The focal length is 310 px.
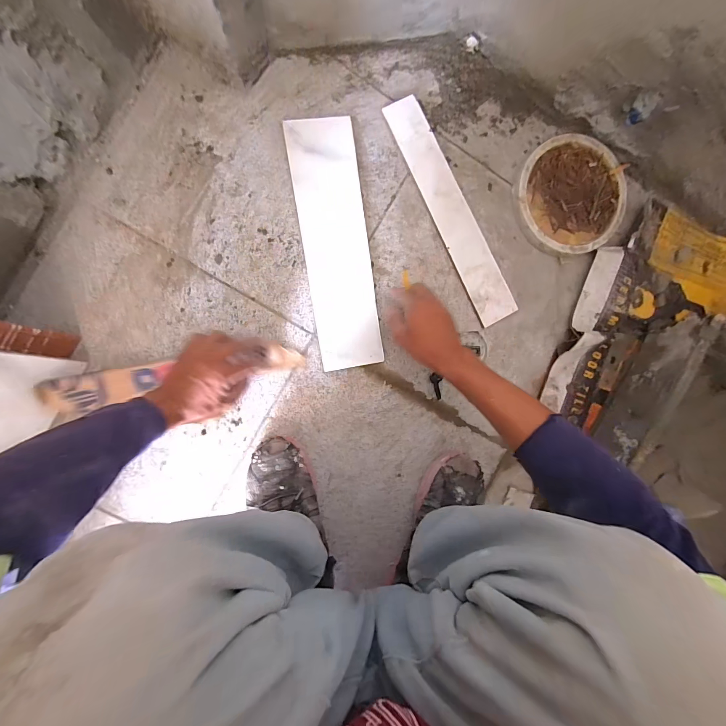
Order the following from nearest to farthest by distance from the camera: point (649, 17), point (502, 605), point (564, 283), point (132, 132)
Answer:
point (502, 605) < point (649, 17) < point (132, 132) < point (564, 283)

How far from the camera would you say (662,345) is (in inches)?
20.56

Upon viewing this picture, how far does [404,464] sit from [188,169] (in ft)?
1.917

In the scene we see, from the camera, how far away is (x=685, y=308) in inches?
22.99

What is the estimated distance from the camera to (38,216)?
431mm

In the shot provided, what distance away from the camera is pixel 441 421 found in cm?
55.2

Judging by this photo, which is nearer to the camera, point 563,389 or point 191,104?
point 191,104

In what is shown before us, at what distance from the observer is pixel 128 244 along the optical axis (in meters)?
0.473

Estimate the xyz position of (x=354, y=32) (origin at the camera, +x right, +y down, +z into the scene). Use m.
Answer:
(-0.014, -0.520, 0.493)

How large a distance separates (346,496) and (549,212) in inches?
23.99

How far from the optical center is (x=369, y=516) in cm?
52.5

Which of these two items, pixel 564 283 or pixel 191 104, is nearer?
pixel 191 104

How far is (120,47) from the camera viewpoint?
419 mm

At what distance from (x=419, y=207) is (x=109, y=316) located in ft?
1.697

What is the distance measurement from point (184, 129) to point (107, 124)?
0.104 meters

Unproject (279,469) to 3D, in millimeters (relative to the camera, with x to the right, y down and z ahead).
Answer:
(-127, 162, 475)

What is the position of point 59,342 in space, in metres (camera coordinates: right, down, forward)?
(-0.434, -0.030, 0.448)

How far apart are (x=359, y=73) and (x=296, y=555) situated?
707 millimetres

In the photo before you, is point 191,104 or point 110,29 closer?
point 110,29

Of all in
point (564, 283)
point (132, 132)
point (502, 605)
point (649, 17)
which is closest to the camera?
point (502, 605)

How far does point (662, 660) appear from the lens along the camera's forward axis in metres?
0.135

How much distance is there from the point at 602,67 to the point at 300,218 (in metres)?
0.486

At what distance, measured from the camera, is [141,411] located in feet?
1.212
